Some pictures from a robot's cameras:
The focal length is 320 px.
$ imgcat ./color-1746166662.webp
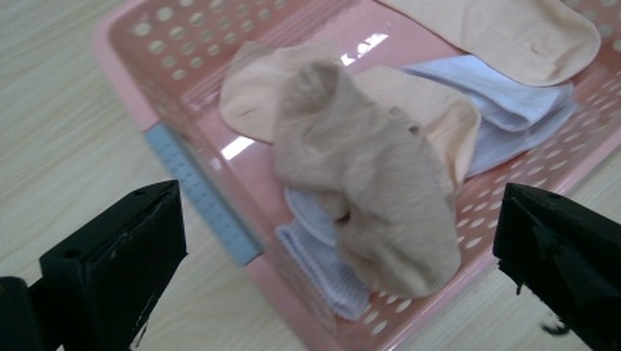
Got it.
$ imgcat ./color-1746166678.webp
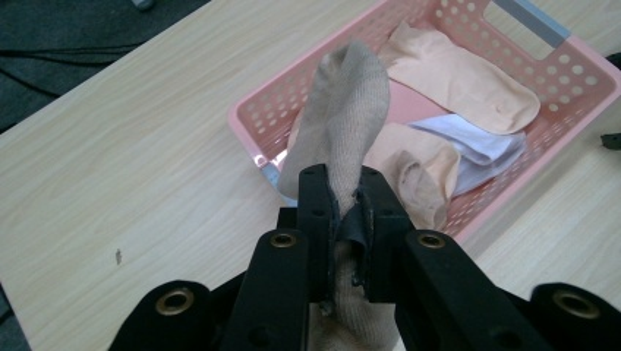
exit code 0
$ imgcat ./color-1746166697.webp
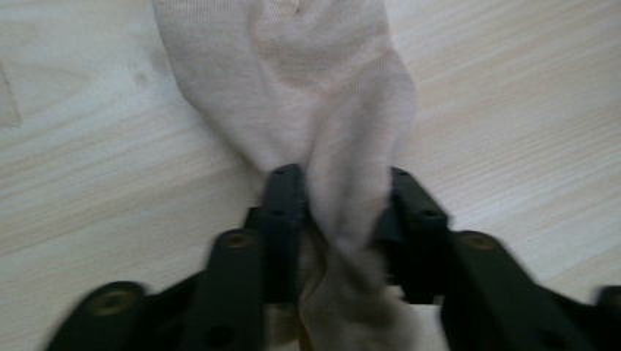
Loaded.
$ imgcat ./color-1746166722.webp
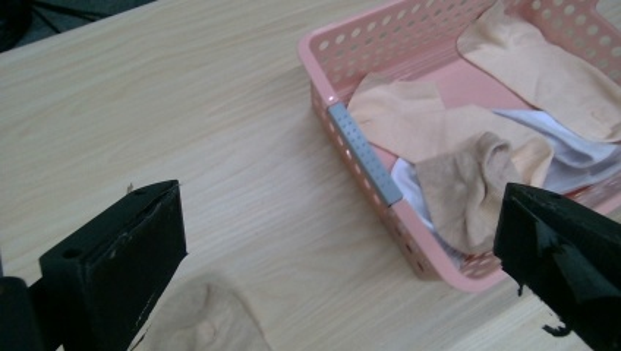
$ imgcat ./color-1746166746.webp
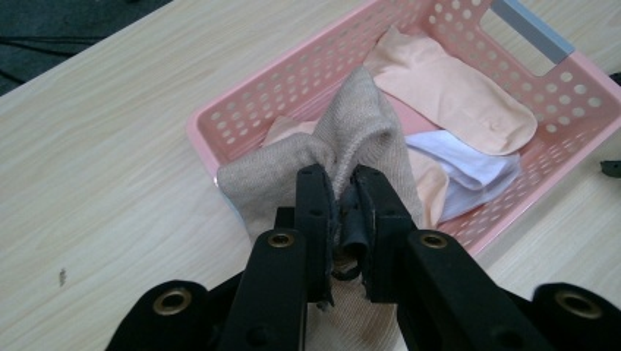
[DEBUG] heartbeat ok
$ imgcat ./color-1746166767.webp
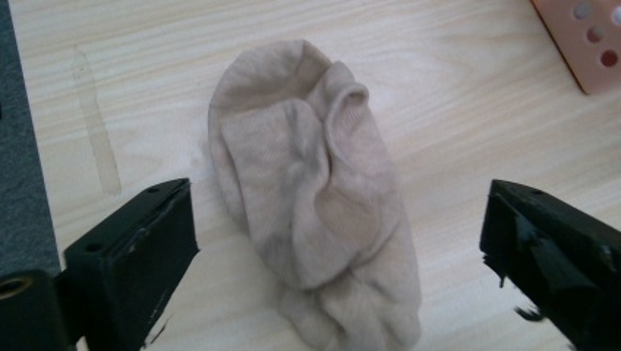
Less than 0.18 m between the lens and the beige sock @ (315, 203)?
Yes
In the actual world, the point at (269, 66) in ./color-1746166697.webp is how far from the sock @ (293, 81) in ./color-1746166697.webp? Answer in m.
0.008 m
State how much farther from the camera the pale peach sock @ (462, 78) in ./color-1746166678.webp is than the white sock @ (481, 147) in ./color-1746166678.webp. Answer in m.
0.058 m
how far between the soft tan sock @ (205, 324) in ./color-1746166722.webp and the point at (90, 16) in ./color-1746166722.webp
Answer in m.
1.423 m
